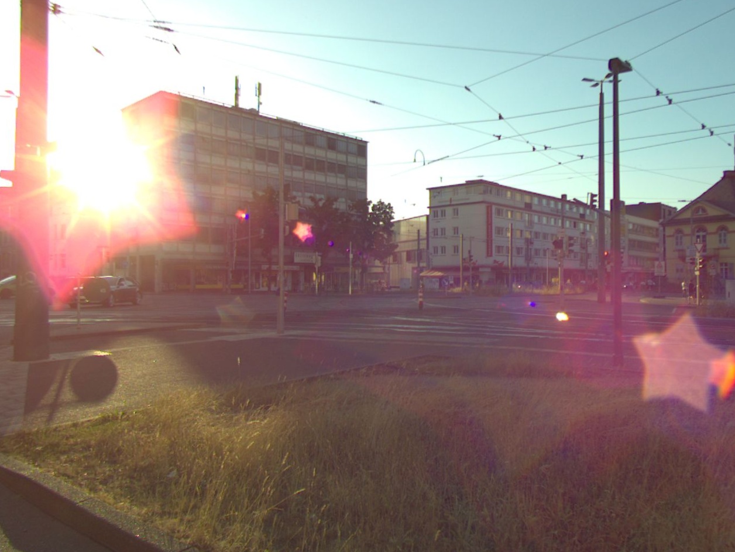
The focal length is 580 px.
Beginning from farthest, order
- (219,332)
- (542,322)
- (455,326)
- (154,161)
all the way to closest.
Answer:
(154,161) > (542,322) > (455,326) > (219,332)

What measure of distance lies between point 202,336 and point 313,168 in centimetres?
6070

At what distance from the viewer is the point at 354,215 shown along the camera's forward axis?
76956 mm

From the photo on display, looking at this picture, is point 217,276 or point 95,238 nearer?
point 217,276

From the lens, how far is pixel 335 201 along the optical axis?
219ft

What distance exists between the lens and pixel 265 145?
67036 mm

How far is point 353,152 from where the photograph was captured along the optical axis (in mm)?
77185

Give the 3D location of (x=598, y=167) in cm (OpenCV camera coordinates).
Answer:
(1500, -682, 3732)

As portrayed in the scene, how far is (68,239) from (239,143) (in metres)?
28.0

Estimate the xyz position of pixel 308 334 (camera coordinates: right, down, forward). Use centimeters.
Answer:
(-139, 134, 1380)

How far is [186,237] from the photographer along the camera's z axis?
197ft

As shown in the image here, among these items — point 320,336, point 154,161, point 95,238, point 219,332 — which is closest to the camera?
point 320,336

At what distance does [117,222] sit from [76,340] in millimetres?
56641

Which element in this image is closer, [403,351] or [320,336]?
[403,351]

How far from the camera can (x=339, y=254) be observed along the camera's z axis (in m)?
69.4

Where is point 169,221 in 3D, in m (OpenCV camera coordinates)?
(-19.77, -5.29, 58.94)

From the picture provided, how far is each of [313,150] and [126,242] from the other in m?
24.2

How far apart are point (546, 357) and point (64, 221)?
7889cm

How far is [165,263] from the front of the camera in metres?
56.9

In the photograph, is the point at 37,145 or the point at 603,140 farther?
the point at 603,140

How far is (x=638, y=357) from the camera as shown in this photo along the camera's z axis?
32.1ft

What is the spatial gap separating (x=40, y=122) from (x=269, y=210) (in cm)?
5216

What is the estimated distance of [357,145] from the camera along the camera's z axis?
77.9 meters
